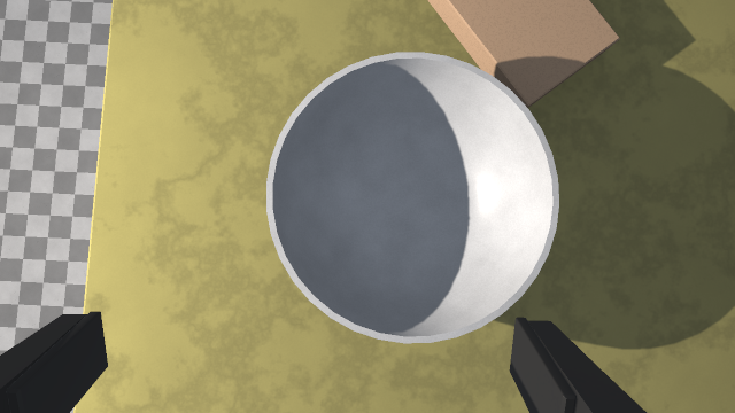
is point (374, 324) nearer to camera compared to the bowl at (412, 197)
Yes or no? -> yes
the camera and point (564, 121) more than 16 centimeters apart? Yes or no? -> yes
